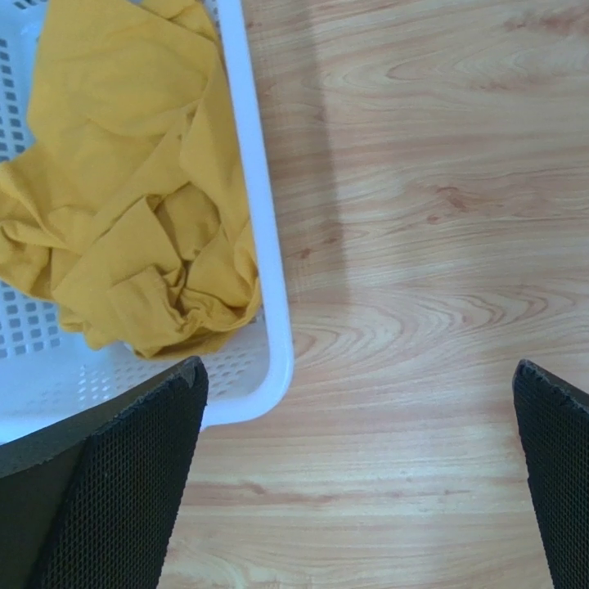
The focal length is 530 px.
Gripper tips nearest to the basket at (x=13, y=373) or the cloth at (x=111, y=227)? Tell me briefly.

The cloth — that one's closer.

